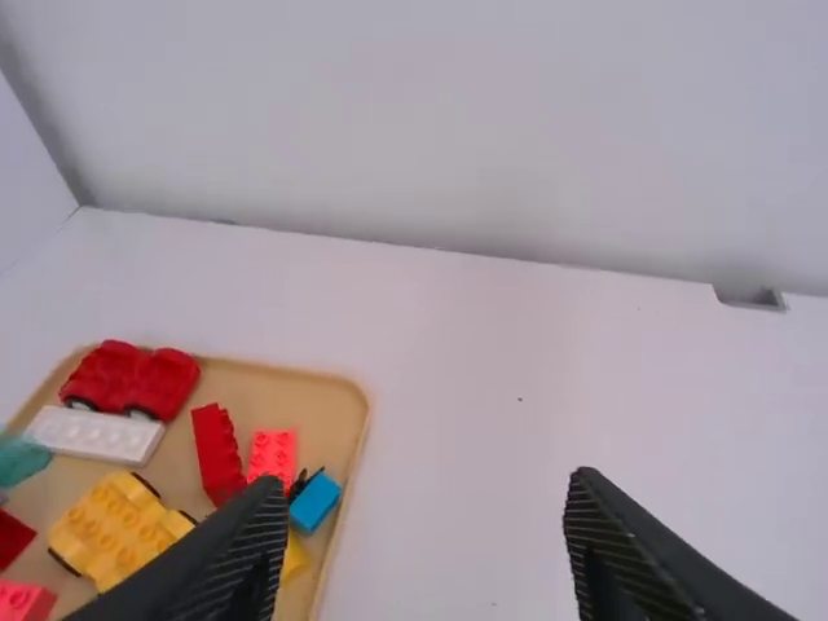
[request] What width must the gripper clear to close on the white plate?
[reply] I'd put it at 3.4 centimeters.
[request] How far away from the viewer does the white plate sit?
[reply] The camera is 37.1 centimeters from the white plate.
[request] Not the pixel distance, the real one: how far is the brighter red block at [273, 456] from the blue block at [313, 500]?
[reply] ~5.8 centimeters
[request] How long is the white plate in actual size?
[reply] It's about 9.9 centimeters long.
